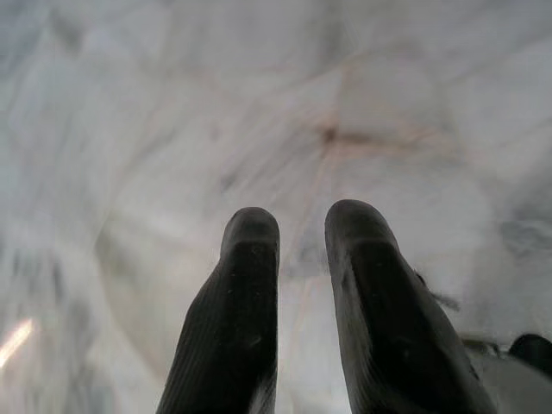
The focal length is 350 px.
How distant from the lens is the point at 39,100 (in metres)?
0.803

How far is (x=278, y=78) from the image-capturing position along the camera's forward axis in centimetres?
74.9

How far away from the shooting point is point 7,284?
744 mm

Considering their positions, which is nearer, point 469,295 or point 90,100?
point 469,295

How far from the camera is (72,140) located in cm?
78.7

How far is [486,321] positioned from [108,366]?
0.732 meters

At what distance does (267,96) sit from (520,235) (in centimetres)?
55.4

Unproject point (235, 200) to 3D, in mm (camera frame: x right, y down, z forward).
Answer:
(-82, -13, 689)

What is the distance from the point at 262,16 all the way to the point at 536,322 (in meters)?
0.811

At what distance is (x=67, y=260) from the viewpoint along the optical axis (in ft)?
2.440

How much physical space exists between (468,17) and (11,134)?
107.4cm

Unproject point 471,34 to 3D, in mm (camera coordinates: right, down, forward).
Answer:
(431, -383, 768)

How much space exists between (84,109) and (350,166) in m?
0.611

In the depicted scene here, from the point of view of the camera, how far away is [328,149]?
67.6 centimetres

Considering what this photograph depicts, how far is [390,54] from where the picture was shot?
0.744m

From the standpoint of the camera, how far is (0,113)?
810 millimetres

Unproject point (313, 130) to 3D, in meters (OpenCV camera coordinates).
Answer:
(0.071, -0.152, 0.693)

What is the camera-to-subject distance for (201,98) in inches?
30.12

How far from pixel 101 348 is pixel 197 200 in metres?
0.361
